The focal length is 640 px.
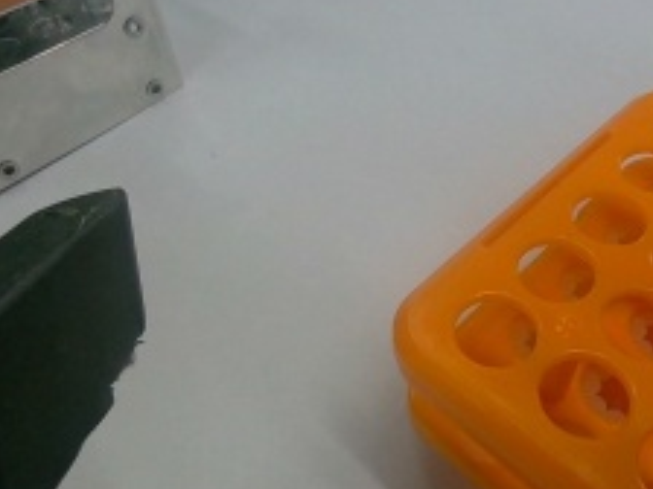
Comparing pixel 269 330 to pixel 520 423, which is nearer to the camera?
pixel 520 423

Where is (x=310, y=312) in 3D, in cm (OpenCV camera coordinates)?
(-0.5, 2.2, 20.7)

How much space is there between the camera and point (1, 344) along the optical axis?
0.067m

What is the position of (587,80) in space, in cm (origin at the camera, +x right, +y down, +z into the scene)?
(11.4, -7.2, 26.4)

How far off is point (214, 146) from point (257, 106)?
0.030 metres

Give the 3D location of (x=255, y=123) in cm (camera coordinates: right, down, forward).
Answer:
(-3.0, -5.2, 27.5)

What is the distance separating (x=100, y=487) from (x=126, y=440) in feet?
0.045

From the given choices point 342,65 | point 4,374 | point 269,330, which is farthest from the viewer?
point 342,65

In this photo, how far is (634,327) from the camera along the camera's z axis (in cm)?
13.4

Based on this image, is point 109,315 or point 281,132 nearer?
point 109,315

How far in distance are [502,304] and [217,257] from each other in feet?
0.384

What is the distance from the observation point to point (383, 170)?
24.5 cm

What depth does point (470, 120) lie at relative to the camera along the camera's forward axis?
0.258m

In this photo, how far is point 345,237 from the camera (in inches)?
8.88

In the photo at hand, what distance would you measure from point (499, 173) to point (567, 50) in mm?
88

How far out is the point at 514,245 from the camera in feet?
0.492

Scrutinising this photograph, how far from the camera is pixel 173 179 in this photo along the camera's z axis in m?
0.258

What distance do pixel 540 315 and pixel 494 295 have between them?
1.1cm

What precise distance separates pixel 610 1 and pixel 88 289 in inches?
12.12

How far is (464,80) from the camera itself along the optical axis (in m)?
0.276

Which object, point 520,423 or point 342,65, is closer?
point 520,423

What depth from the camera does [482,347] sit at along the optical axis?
0.137 metres

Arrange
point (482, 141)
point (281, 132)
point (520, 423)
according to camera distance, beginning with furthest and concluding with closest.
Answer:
point (281, 132), point (482, 141), point (520, 423)
